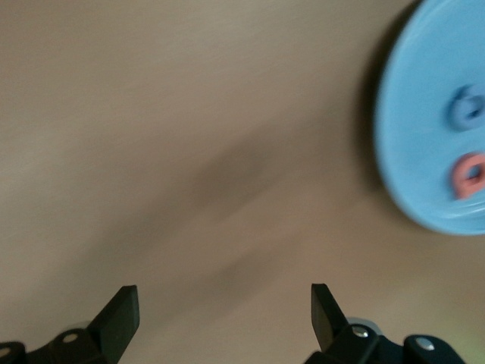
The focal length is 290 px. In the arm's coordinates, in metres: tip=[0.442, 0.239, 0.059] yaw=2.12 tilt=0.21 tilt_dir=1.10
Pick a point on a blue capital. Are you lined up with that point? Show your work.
Blue capital: at (464, 106)
Going straight down, the gripper lands at: (219, 236)
Error right in the picture ≈ 0.185 m
Error up in the picture ≈ 0.095 m
Picture right, in the arm's axes = (cos(yaw), sin(yaw)) = (cos(2.12), sin(2.12)) = (-0.522, 0.853)
Picture up, in the arm's axes = (-sin(yaw), cos(yaw)) = (-0.853, -0.522)
Move = error right × picture right + error up × picture up = 0.185 × (-0.522, 0.853) + 0.095 × (-0.853, -0.522) = (-0.178, 0.108) m
New position = tip + move = (0.442, 0.239) + (-0.178, 0.108) = (0.264, 0.347) m
Distance to move = √((-0.178)² + 0.108²) = 0.208 m
Lined up (within 0.02 m)? 0.208 ≥ 0.02, so no
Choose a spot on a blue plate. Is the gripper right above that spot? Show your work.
Blue plate: at (424, 128)
Going straight down, the gripper lands at: (219, 236)
Error right in the picture ≈ 0.157 m
Error up in the picture ≈ 0.079 m
Picture right, in the arm's axes = (cos(yaw), sin(yaw)) = (cos(2.12), sin(2.12)) = (-0.522, 0.853)
Picture up, in the arm's axes = (-sin(yaw), cos(yaw)) = (-0.853, -0.522)
Move = error right × picture right + error up × picture up = 0.157 × (-0.522, 0.853) + 0.079 × (-0.853, -0.522) = (-0.149, 0.093) m
New position = tip + move = (0.442, 0.239) + (-0.149, 0.093) = (0.293, 0.332) m
Distance to move = √((-0.149)² + 0.093²) = 0.176 m
Lined up (within 0.02 m)? 0.176 ≥ 0.02, so no
